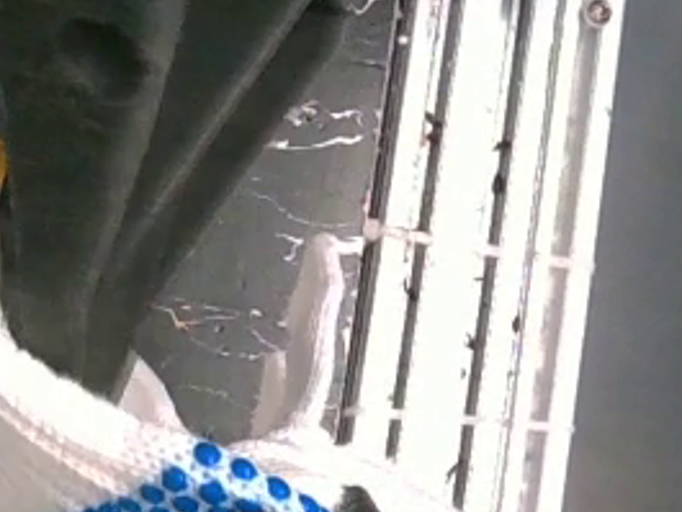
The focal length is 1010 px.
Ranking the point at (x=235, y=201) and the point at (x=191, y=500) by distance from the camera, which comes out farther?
The point at (x=235, y=201)
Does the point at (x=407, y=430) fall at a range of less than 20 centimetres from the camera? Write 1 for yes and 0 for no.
0
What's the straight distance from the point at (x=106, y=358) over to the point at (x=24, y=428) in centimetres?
Roughly 1.7 centimetres
